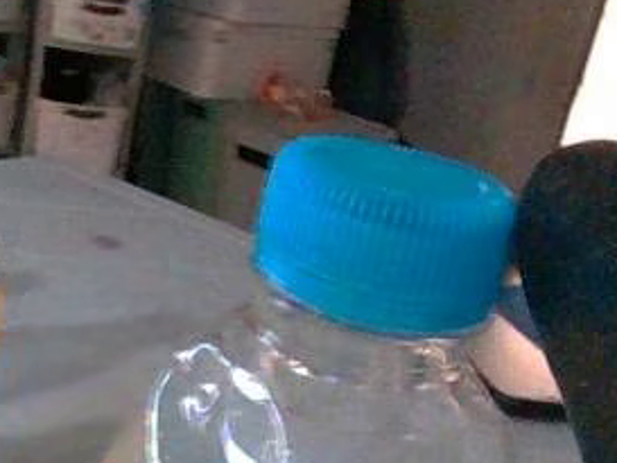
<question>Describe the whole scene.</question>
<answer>A clear plastic bottle with a ridged blue top is close to the camera, in front of a grey surface. A dark rounded shape is at the right edge. Storage boxes and shelves are blurry in the background.</answer>
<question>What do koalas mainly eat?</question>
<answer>Koalas mainly eat eucalyptus leaves.</answer>
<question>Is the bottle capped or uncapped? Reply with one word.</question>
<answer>Capped</answer>
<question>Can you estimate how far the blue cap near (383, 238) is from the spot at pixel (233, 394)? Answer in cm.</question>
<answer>2.9 cm</answer>
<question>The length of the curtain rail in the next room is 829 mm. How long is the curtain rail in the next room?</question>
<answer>829 mm</answer>
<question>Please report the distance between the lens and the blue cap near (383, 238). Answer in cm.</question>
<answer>9.9 cm</answer>
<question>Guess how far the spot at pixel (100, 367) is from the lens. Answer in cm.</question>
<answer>47.2 cm</answer>
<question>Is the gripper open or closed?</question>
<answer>I can't tell for sure, because only one dark finger-like shape is visible at the right edge.</answer>
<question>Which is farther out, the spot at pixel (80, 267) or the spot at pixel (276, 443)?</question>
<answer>the spot at pixel (80, 267)</answer>
